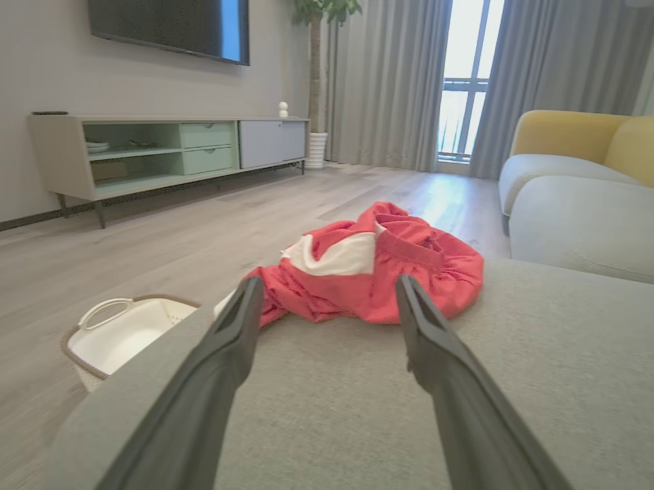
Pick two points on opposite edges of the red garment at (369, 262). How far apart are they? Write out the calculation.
Physical size ≈ 22.8 cm
Opposite edges: (278, 264), (483, 261)
Size in the image = √((483 - 278)² + (264 - 261)²) = 205 px
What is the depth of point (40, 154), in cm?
155.3
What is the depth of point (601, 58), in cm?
280.8
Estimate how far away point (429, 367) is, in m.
0.080
